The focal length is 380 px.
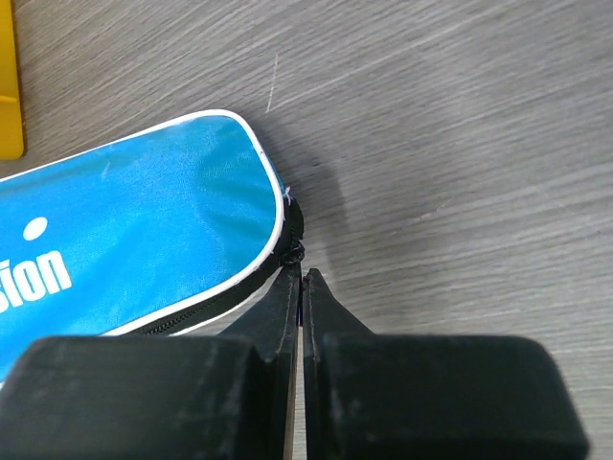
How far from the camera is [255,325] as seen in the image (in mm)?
87

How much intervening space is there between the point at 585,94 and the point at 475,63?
42 millimetres

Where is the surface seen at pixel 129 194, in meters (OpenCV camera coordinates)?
(-0.079, -0.016, 0.165)

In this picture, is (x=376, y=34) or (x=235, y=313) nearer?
(x=376, y=34)

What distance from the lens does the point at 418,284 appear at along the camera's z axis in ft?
0.56

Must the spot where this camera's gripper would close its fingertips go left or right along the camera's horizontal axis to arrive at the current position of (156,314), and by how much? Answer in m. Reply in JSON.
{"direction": "left", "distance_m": 0.056}

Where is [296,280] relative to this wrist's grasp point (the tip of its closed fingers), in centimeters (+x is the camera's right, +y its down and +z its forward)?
(-0.1, -0.1, -2.1)

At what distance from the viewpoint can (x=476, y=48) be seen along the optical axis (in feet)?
0.50

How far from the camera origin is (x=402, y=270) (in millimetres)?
173

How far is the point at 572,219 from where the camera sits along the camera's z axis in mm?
146

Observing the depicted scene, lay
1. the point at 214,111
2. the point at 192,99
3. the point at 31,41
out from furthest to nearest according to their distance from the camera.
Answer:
the point at 31,41
the point at 192,99
the point at 214,111

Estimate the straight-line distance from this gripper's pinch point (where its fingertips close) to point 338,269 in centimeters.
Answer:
4.0

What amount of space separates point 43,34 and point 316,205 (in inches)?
8.55

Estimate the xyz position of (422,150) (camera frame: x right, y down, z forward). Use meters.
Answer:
(0.050, -0.035, 0.164)

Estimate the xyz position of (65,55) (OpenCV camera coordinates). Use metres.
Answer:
(-0.154, -0.111, 0.236)

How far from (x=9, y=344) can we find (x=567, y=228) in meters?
0.23

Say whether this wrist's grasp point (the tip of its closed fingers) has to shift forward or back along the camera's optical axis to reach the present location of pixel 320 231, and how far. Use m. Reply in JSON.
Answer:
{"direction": "forward", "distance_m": 0.037}

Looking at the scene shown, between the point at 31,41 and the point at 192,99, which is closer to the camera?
the point at 192,99

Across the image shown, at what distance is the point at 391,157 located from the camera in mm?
169

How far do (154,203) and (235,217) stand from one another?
1.49 inches

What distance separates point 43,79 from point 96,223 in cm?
15.3

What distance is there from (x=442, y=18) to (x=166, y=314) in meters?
0.17

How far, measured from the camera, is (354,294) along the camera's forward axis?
0.18 m

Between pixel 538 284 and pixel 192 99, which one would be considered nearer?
pixel 538 284

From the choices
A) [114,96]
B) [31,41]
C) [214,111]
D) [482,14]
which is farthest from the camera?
[31,41]

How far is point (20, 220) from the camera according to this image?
0.17 meters

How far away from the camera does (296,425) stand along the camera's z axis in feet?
0.67
